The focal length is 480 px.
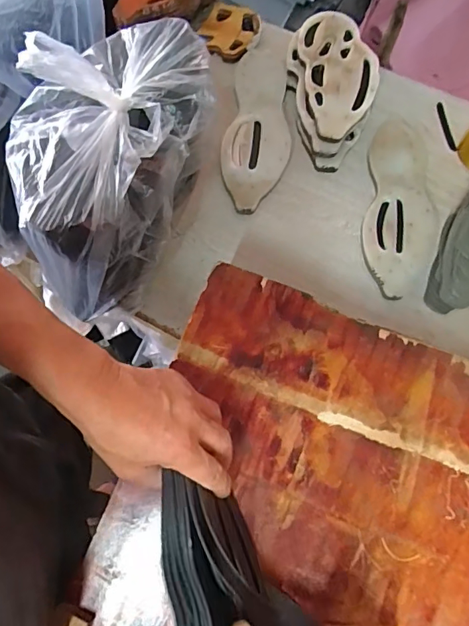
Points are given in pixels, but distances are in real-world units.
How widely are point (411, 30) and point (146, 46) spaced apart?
1.258 m

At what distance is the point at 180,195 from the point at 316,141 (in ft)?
0.709

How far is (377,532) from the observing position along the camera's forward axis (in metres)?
0.473

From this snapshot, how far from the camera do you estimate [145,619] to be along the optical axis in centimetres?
44.1

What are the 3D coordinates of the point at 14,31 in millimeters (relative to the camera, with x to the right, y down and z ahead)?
(-201, -257, 407)

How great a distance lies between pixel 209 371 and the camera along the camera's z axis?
51.1 centimetres

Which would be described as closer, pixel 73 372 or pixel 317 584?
pixel 73 372

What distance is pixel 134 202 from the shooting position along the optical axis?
0.478 metres

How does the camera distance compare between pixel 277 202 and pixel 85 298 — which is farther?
pixel 277 202

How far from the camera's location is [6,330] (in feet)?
1.098

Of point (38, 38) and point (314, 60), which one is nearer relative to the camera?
point (38, 38)

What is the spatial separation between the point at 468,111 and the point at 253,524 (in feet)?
2.281

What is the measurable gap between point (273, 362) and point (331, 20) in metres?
0.559

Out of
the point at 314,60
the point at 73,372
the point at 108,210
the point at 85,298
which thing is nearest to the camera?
the point at 73,372

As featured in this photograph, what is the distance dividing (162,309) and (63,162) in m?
0.273

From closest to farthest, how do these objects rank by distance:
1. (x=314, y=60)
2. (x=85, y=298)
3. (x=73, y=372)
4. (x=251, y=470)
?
(x=73, y=372) → (x=251, y=470) → (x=85, y=298) → (x=314, y=60)

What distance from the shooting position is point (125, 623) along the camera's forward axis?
0.440 metres

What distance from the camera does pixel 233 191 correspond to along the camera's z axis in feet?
2.272

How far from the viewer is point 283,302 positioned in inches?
20.99

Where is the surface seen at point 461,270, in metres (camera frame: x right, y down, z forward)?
(0.264, -0.051, 0.581)

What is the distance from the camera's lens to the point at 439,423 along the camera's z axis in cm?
50.4

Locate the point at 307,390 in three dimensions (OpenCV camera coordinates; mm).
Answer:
(74, 79, 508)

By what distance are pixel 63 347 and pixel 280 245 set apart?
410 mm
